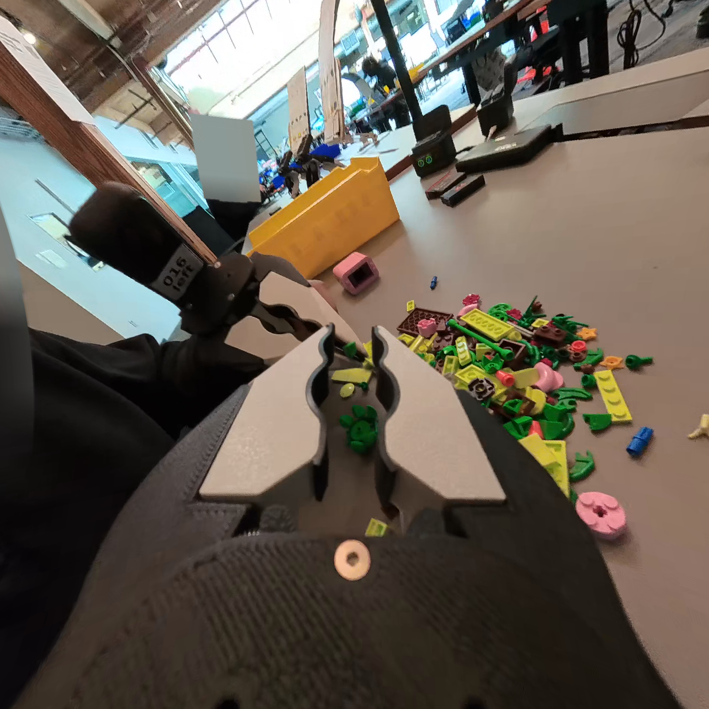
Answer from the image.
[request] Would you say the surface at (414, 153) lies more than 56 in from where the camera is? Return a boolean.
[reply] false
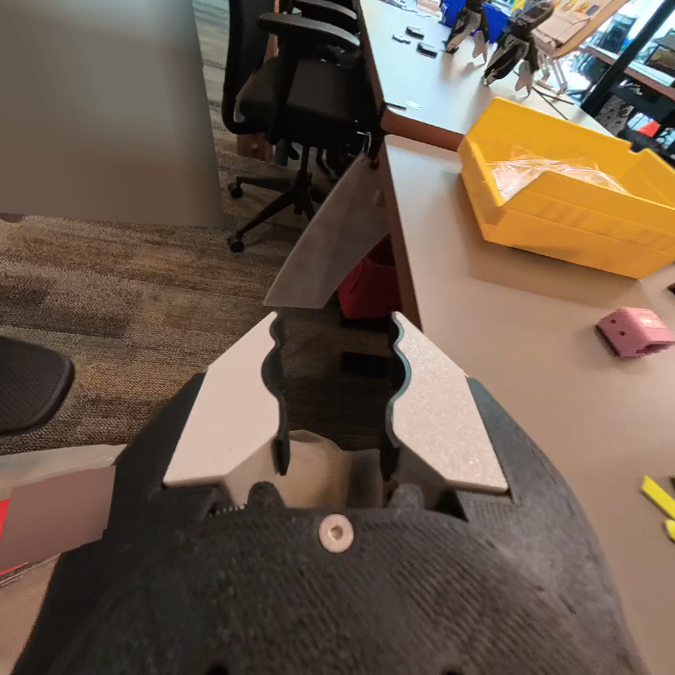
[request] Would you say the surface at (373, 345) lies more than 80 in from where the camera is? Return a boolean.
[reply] false
